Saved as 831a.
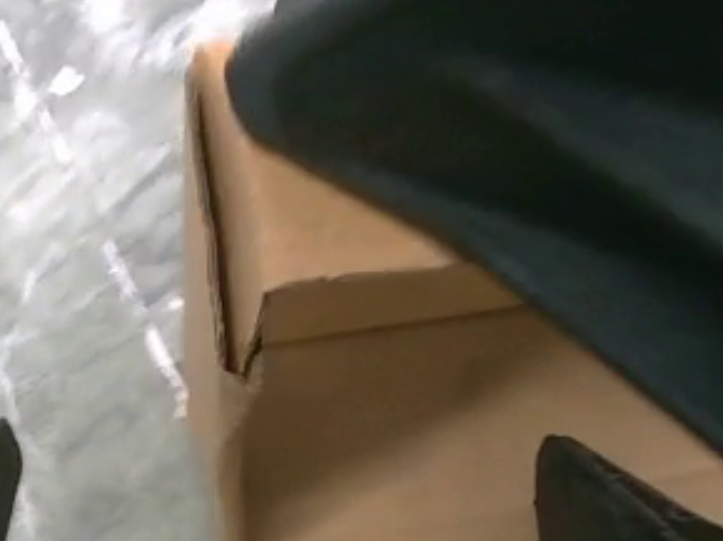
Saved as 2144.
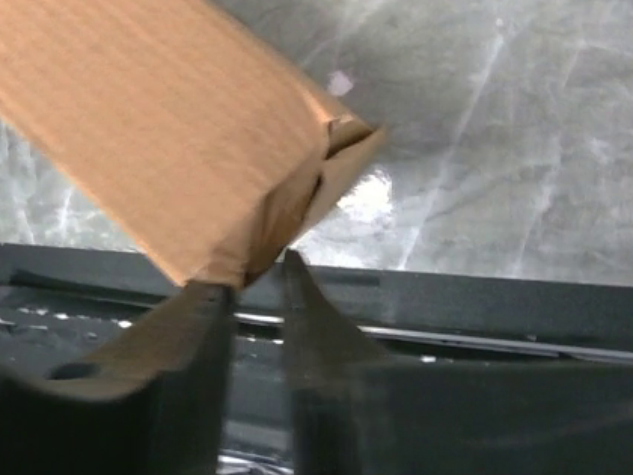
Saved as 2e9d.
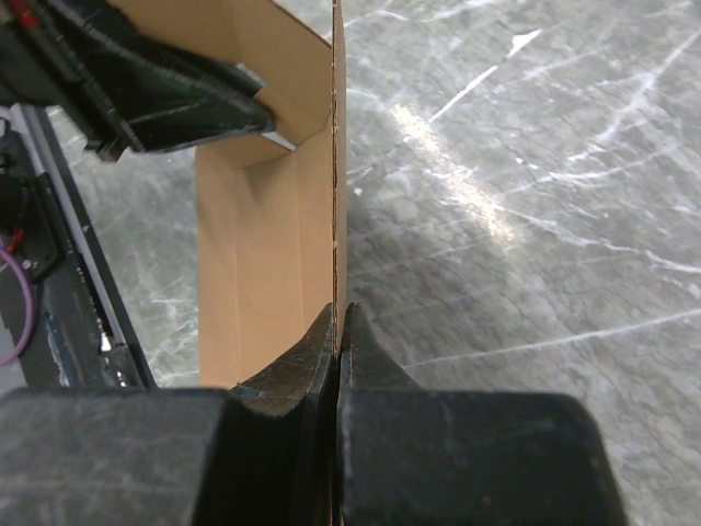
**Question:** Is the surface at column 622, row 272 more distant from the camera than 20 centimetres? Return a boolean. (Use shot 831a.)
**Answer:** False

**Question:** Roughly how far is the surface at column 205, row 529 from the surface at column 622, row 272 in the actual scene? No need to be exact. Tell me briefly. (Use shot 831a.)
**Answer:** That's roughly 14 centimetres.

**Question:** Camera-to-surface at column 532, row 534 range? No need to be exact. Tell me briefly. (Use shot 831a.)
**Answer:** The depth is 21 centimetres.

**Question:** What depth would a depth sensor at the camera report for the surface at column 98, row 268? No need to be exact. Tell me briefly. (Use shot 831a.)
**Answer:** Close to 22 centimetres.

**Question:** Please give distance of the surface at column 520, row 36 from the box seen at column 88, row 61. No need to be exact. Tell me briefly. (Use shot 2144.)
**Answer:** About 14 centimetres, straight-line.

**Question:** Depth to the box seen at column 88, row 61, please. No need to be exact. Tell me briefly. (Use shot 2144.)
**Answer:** 15 centimetres or so.

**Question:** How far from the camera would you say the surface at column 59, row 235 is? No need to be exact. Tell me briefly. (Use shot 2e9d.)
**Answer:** 47 centimetres or so.

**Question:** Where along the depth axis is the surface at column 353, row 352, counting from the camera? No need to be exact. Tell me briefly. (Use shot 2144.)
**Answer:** Depth: 9 centimetres.

